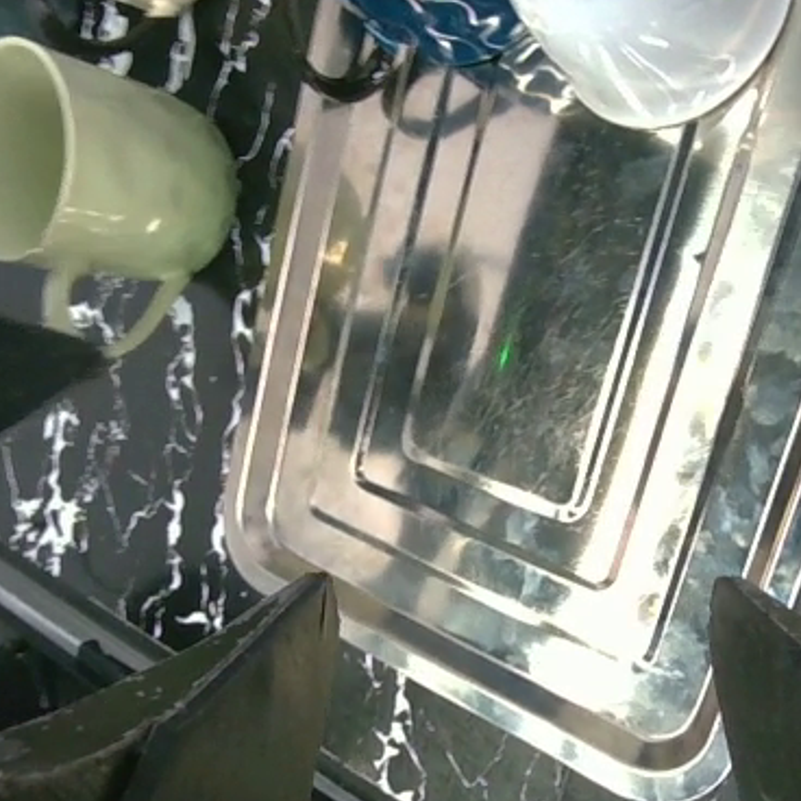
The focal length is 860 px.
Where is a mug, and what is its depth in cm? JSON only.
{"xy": [79, 168], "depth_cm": 32.2}
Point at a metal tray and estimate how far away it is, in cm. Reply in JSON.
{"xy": [569, 351], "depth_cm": 32.2}
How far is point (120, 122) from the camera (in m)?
0.340
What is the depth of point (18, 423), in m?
0.309
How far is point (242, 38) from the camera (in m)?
0.390
